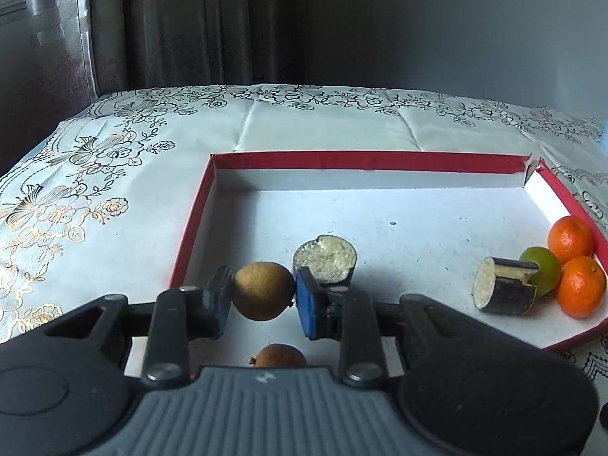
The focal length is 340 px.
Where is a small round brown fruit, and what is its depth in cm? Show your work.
Pixel: (263, 286)
Endpoints: (263, 261), (263, 320)
Span in pixels = 320 - 261 = 59 px
Physical span ≈ 2.5 cm
Depth = focal length × physical span / span in pixels = 340 × 2.5 / 59 = 14.4 cm
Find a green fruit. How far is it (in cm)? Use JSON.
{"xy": [546, 280], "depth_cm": 16.2}
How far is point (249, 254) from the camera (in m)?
0.23
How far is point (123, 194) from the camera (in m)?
0.29
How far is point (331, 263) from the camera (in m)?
0.18
